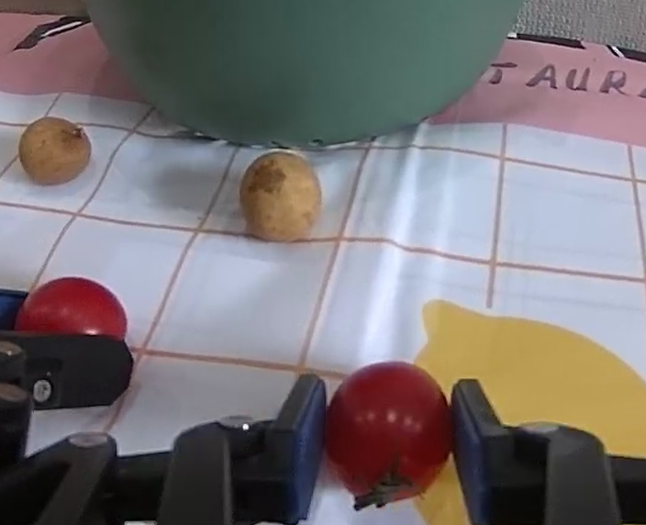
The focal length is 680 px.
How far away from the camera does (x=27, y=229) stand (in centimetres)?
23.1

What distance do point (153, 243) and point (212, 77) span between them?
0.06m

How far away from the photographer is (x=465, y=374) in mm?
177

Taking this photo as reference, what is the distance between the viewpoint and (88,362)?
0.16 meters

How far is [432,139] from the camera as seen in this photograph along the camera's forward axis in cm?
24.3

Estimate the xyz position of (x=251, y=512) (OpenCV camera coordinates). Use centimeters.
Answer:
(-1.1, 3.7, 9.7)

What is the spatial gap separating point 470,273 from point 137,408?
0.10 metres

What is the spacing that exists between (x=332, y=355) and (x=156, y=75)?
11.4cm

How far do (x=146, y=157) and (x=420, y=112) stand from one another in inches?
4.07

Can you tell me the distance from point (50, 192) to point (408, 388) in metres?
0.17

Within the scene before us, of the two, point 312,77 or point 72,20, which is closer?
point 312,77

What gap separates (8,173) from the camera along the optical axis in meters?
0.26

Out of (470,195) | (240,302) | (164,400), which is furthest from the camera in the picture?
(470,195)

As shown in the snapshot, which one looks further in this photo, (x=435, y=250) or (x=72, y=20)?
(x=72, y=20)

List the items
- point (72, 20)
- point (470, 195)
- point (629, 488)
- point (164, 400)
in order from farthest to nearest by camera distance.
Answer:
point (72, 20)
point (470, 195)
point (164, 400)
point (629, 488)

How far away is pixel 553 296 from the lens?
192mm

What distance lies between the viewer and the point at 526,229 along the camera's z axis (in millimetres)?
212

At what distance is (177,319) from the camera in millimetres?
198

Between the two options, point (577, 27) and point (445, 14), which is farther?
point (577, 27)

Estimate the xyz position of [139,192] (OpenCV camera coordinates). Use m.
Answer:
(-0.065, -0.024, 0.239)

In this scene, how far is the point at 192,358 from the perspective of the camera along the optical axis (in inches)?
7.42

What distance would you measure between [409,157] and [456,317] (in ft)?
0.22

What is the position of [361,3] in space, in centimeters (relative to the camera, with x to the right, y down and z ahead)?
(1.0, -7.3, 18.4)
